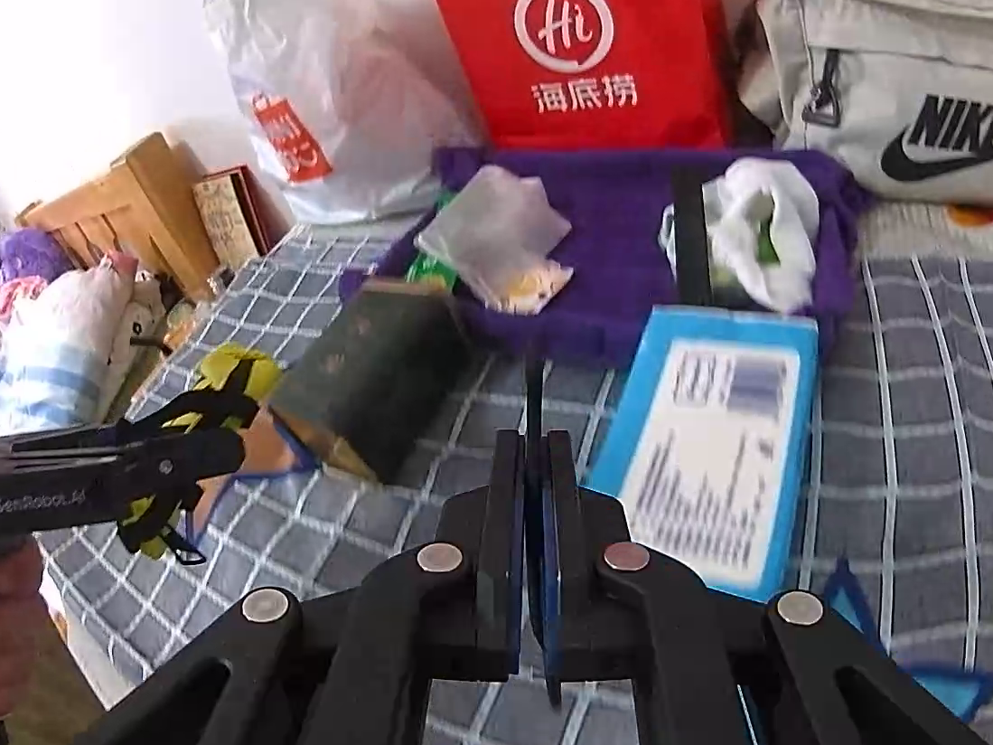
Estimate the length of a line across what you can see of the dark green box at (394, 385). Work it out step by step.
True size ≈ 9.2 cm
Edge pixels: (320, 334), (437, 414)
Size in pixels = sqrt((437 - 320)^2 + (414 - 334)^2) = 142 px
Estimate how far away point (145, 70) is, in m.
0.777
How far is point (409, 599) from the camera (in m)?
0.067
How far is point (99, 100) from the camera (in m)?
0.883
